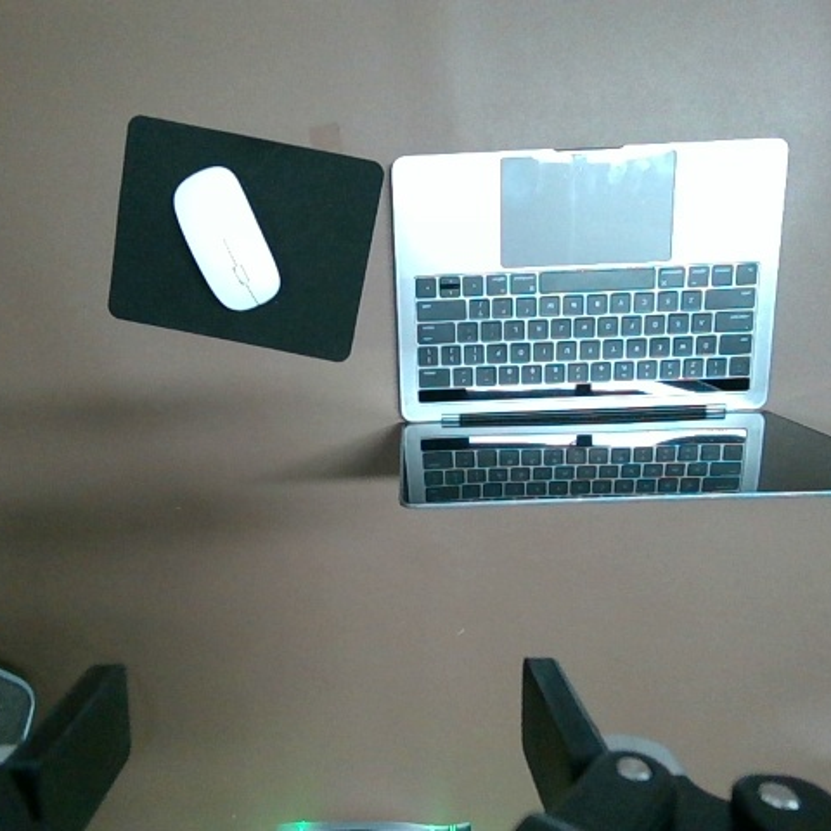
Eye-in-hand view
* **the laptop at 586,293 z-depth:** 0.538 m
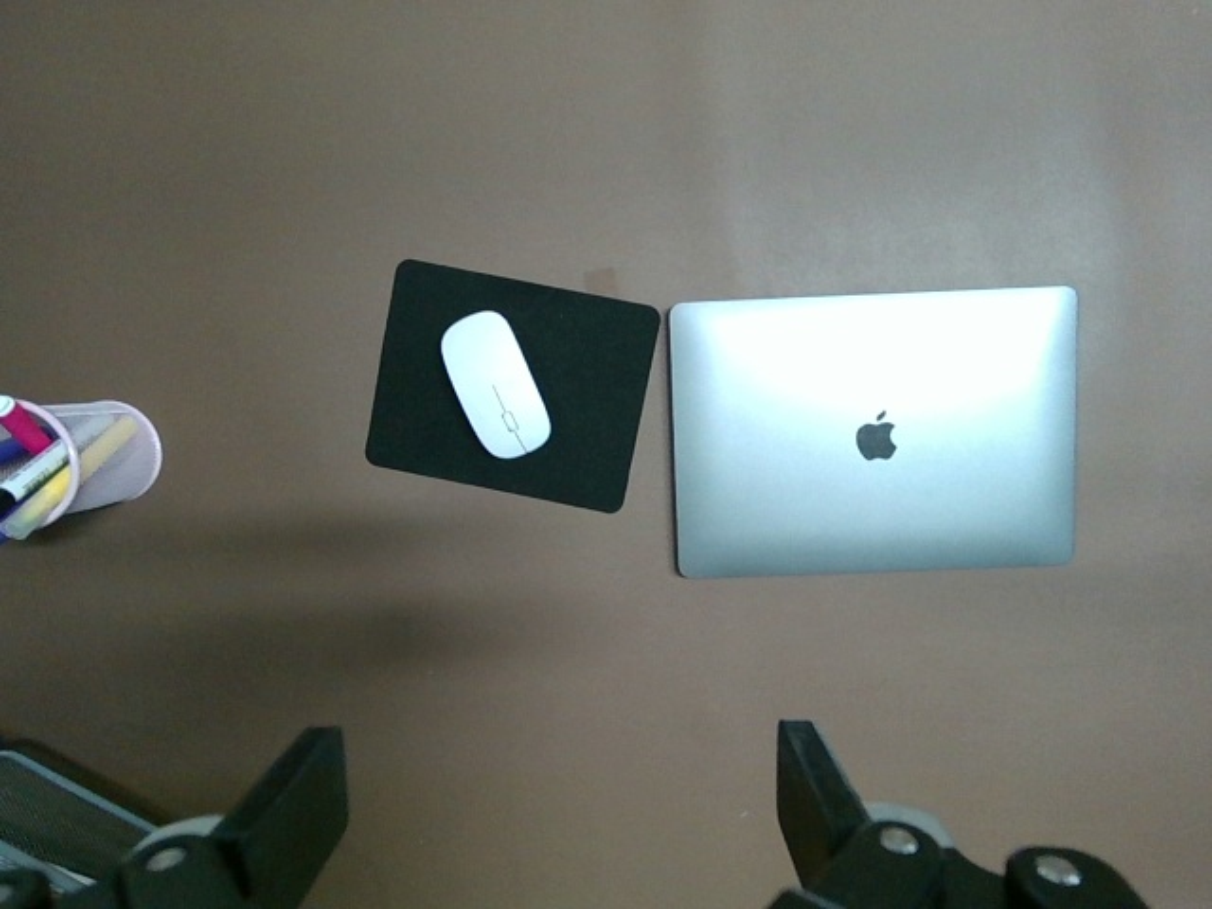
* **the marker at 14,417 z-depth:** 0.486 m
